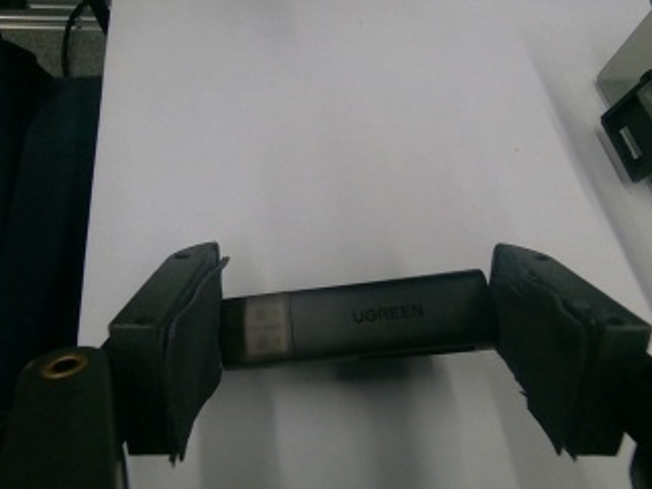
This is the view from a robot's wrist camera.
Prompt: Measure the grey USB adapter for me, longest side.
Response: The longest measurement of the grey USB adapter is around 5 centimeters.

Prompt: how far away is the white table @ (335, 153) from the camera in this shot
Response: The range from the camera to the white table is 14 centimeters.

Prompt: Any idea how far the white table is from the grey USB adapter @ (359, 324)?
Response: The segment joining the white table and the grey USB adapter has a length of 7 centimeters.

